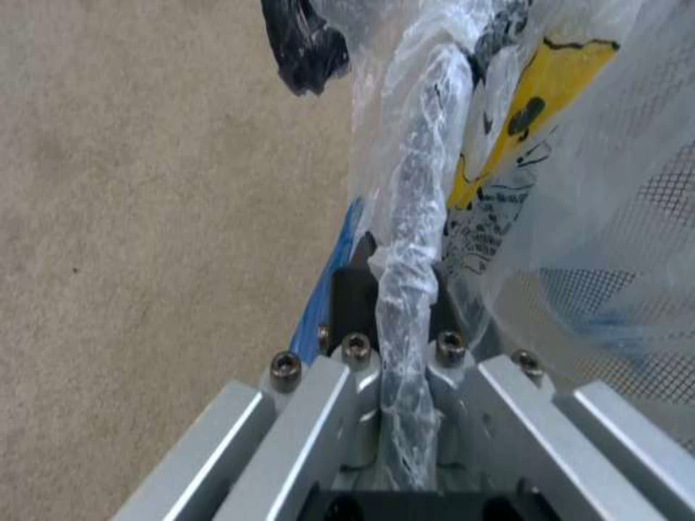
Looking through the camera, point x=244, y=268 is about 410 millimeters away.
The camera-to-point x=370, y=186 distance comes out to 125 millimeters.
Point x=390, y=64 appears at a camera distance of 122 millimeters.
